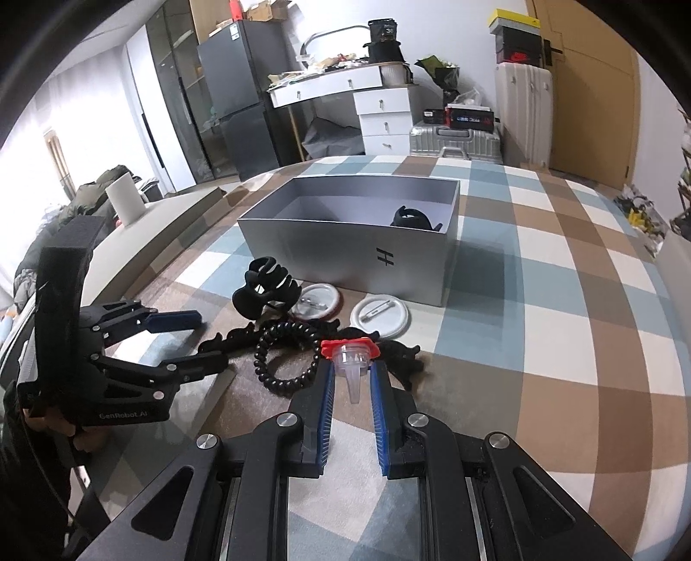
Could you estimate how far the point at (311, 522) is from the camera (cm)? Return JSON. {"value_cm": 10.3}
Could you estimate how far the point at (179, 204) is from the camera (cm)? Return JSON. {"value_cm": 40.0}
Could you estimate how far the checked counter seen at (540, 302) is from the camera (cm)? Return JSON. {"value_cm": 17.8}
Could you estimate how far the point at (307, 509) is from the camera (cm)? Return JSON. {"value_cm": 10.9}
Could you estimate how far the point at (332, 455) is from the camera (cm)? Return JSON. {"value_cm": 13.1}
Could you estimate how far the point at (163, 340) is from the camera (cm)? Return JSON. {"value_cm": 21.8}
